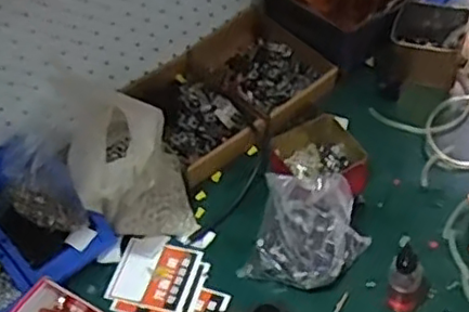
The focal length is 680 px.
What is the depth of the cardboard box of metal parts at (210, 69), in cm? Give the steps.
Edge pixels: (185, 169), (337, 68)
Physical size ≈ 25.9 cm
Apparent size = sqrt((337 - 185)^2 + (169 - 68)^2) = 182 px
Depth = focal length * physical size / apparent size = 680 * 25.9 / 182 = 96.8 cm
